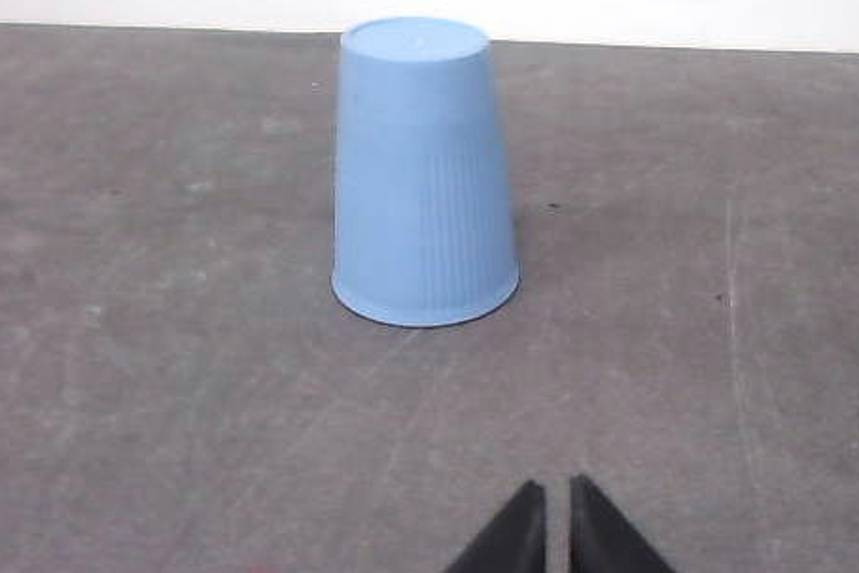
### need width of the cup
About 2.6 inches

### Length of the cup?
About 4.9 inches

